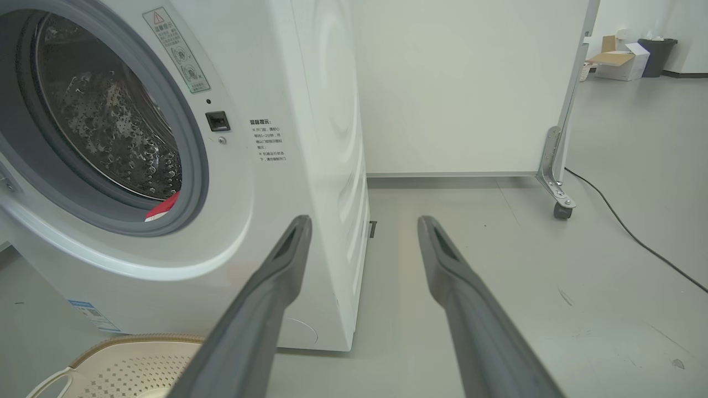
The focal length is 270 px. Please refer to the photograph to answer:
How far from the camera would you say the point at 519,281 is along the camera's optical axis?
62.3cm

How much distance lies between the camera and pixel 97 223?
39.6 centimetres

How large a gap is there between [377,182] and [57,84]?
0.892 meters

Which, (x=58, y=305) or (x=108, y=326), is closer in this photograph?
(x=108, y=326)

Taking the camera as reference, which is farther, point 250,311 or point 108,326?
point 108,326

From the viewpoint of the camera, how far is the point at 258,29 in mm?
224

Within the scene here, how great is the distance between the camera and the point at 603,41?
2324mm

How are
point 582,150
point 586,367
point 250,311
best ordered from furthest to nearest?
point 582,150 → point 586,367 → point 250,311

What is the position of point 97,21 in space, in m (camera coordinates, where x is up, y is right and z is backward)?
(0.189, -0.244, -0.244)

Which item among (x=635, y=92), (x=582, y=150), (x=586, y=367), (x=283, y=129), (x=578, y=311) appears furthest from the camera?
(x=635, y=92)

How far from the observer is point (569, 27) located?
0.641m

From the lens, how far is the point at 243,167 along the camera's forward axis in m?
0.307

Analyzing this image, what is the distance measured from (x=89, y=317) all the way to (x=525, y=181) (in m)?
1.293

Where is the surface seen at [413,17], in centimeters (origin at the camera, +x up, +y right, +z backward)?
(51.9, 15.7, -68.4)

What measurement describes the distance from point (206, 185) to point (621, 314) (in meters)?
0.792

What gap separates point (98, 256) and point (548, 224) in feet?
3.409

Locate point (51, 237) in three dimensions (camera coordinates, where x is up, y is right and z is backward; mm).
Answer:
(-29, -480, -413)

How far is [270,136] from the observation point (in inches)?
10.65

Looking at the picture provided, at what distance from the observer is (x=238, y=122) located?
0.901 feet

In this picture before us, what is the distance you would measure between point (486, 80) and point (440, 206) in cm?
38.6

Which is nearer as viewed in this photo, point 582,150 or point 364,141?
point 364,141

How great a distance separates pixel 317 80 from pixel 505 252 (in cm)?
63.6

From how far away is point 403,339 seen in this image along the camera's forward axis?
0.537m
